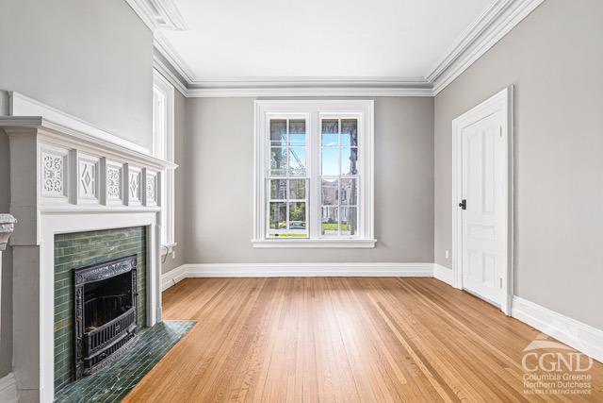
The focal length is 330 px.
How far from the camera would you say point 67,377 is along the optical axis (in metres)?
1.96

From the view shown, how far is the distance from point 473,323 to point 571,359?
2.63 feet

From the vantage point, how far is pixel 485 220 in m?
3.74

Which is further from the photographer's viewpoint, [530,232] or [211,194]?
[211,194]

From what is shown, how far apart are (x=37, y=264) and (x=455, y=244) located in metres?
4.34

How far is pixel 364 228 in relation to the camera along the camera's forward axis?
17.0 ft

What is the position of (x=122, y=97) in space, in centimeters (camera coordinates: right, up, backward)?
(-144, 84, -270)

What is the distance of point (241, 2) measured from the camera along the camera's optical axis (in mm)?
3178

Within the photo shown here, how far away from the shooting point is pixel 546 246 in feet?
9.17

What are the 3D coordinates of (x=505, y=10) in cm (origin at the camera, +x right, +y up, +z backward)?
(196, 182, -321)

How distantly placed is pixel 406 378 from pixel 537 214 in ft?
6.27

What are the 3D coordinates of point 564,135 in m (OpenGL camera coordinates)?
(2.07, 0.52, -2.63)

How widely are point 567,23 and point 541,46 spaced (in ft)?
0.94

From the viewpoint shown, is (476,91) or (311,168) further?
(311,168)

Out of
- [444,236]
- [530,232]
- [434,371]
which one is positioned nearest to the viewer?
[434,371]

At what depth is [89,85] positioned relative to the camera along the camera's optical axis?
90.0 inches

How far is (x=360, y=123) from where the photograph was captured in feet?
17.1

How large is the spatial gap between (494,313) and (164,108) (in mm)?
4514

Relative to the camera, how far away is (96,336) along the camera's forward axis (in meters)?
2.14

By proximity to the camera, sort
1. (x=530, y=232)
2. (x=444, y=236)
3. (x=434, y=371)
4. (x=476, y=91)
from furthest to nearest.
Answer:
(x=444, y=236) > (x=476, y=91) > (x=530, y=232) > (x=434, y=371)

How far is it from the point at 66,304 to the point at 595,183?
3.53m

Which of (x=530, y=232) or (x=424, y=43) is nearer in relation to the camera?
(x=530, y=232)

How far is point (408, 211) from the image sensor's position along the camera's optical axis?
5.15 metres
